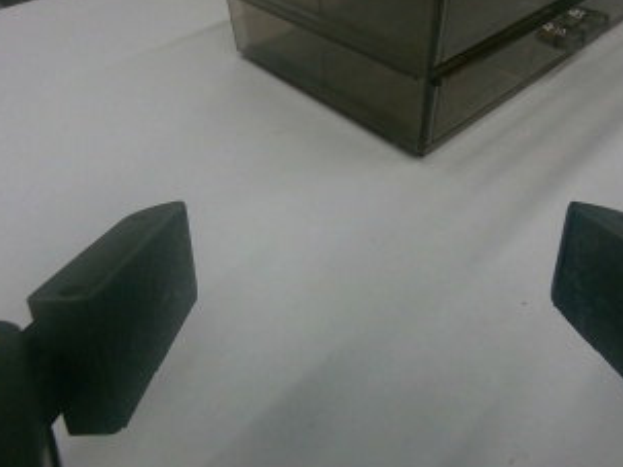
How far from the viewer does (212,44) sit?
269mm

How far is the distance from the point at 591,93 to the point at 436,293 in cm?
15.1

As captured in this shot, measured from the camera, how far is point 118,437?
11.7 centimetres

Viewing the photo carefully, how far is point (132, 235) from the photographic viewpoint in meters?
0.084

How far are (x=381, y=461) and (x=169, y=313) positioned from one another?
0.063 meters

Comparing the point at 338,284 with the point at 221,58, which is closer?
the point at 338,284

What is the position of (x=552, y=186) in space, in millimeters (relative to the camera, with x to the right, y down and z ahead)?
(95, -19, 169)

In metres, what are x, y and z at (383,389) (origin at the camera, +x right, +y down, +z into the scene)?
(0.020, 0.042, 0.119)

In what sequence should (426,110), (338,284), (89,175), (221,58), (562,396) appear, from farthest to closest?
(221,58) > (89,175) > (426,110) > (338,284) > (562,396)

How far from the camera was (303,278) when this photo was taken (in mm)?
147

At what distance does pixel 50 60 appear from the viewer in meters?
0.264

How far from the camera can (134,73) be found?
0.249m

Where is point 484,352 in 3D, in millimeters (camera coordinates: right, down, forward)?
(50, 34, 124)

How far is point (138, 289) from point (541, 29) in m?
0.202

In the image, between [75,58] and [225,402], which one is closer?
[225,402]

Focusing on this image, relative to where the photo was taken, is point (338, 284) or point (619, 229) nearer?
point (619, 229)

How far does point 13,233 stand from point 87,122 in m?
0.071

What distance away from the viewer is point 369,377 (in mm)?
122

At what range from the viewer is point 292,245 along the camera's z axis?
0.157 metres

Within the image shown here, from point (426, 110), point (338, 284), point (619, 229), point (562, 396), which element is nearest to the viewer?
point (619, 229)

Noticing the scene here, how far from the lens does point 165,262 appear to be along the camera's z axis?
8.8 cm

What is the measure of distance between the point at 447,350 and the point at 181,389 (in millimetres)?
75

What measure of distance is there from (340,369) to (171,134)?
13.6cm
